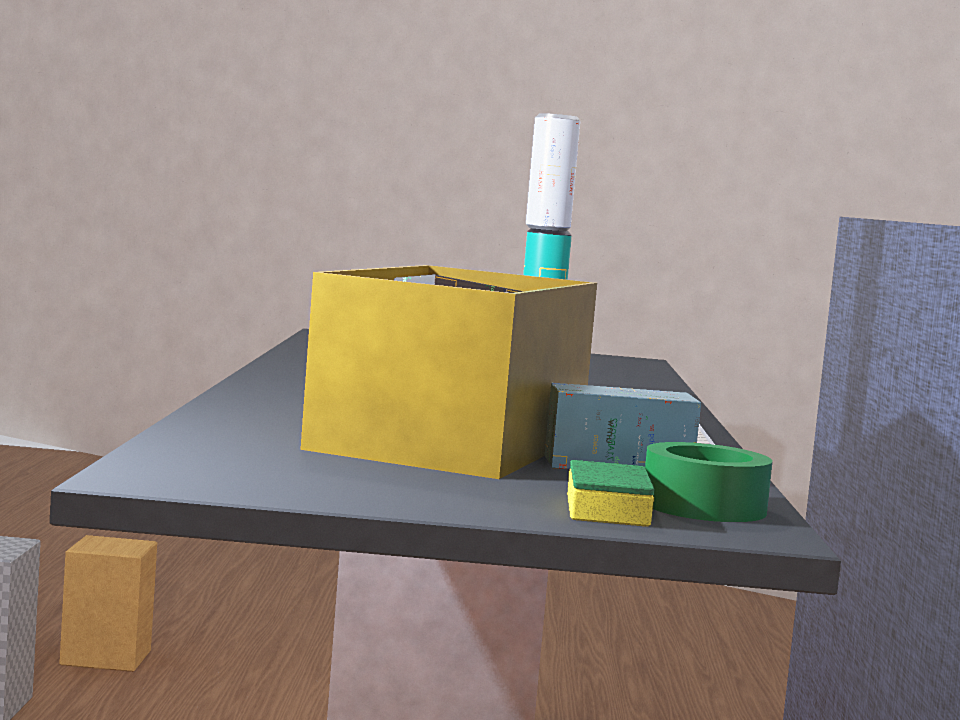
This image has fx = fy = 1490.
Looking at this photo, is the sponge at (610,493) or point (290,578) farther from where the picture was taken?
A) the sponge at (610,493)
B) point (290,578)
B
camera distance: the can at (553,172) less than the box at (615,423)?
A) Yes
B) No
B
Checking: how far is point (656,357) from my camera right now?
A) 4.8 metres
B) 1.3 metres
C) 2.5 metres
A
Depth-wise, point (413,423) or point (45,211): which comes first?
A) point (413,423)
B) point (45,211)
A
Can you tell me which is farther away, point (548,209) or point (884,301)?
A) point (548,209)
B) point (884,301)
B
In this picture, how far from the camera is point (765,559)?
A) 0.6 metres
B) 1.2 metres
B
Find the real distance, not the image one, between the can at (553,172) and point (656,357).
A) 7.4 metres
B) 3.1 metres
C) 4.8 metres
B
